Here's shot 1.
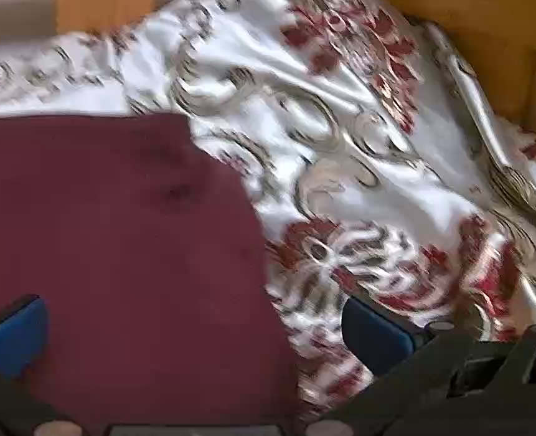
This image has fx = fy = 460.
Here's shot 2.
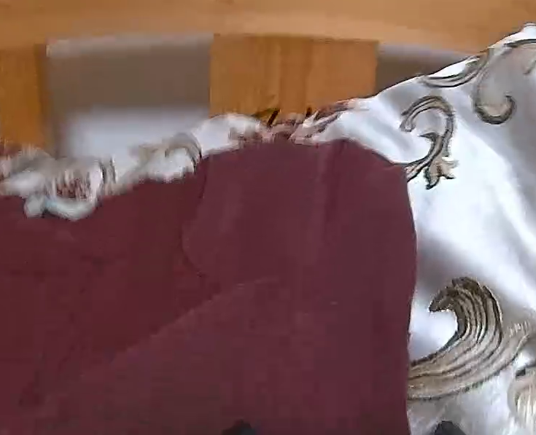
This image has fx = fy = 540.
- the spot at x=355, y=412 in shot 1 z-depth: 6.7 centimeters.
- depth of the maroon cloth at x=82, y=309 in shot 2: 22.4 centimeters.
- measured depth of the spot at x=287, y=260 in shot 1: 25.0 centimeters.
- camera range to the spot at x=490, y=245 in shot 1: 19.9 centimeters.
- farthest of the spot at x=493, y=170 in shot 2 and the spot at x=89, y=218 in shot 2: The spot at x=89, y=218 in shot 2.
